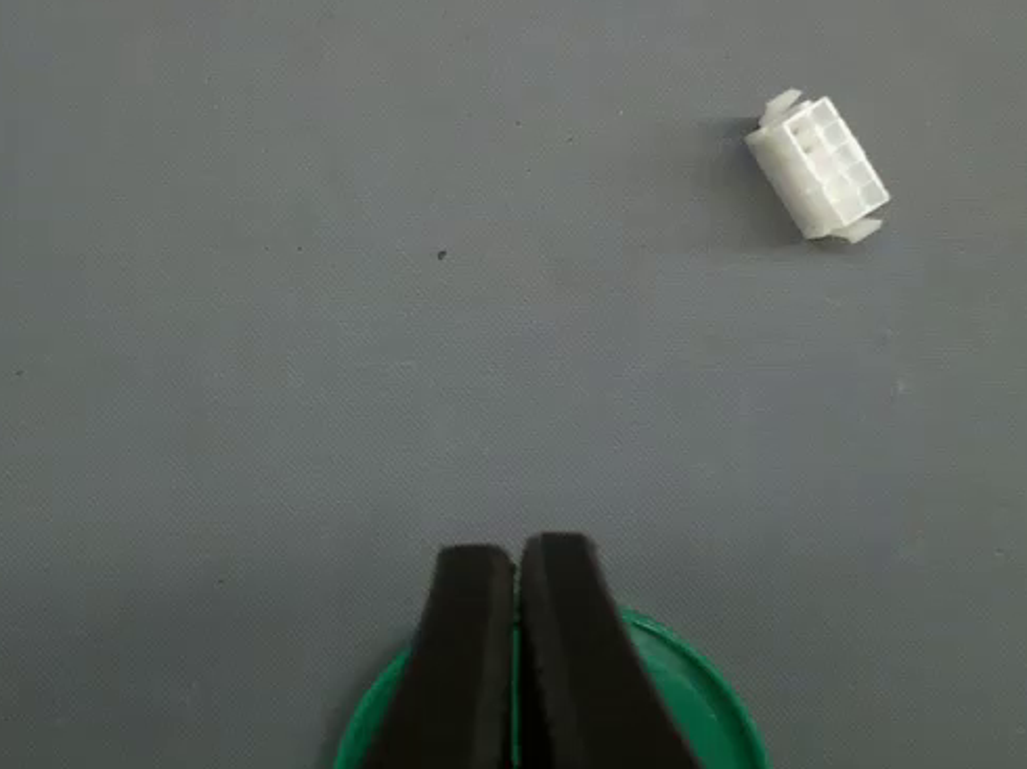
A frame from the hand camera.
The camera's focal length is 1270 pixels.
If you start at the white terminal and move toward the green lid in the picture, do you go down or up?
down
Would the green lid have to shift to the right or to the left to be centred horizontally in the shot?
left
